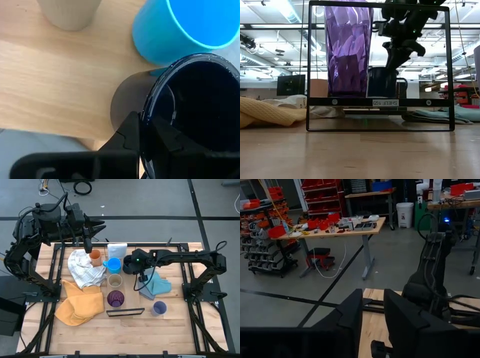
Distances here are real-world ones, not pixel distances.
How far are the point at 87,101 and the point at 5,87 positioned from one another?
8.2cm

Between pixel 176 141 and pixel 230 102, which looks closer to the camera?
pixel 176 141

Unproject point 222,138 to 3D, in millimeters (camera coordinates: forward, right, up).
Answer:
(134, 88, -43)

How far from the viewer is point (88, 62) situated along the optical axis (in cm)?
19.4

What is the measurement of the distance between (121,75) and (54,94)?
0.080 metres

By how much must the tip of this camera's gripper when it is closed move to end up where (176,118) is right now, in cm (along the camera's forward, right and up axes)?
(8.1, 5.0, -1.6)

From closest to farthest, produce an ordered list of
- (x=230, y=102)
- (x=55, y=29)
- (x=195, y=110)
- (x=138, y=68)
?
(x=230, y=102) < (x=195, y=110) < (x=55, y=29) < (x=138, y=68)

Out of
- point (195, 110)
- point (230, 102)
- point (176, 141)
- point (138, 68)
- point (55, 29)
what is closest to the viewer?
point (176, 141)

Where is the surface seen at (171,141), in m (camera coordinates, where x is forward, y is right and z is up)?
(0.066, 0.022, -0.022)

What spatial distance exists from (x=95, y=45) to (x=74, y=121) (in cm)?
9.3

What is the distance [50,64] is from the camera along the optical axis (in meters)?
0.182

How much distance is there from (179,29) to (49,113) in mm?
151

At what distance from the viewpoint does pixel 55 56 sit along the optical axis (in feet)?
0.605

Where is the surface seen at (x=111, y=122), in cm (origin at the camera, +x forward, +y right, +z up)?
(19.5, -1.0, -4.0)

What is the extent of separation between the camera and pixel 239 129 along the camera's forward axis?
0.407ft

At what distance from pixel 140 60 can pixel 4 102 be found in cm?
15.7

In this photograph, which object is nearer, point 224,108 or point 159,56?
point 224,108

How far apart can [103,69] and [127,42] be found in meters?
0.049

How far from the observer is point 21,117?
17.0cm

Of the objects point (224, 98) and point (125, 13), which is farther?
point (125, 13)

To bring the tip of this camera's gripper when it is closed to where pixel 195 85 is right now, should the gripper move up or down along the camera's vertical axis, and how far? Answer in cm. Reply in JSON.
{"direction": "up", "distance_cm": 2.3}

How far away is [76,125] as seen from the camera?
0.605ft

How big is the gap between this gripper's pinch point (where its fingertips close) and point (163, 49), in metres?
0.074

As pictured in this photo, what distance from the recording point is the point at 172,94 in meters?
0.190

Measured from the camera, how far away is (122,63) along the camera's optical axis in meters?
0.207

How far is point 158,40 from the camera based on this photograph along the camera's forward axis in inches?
5.76

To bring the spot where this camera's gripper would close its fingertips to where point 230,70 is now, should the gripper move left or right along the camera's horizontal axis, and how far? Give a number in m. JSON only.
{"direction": "right", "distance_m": 0.062}
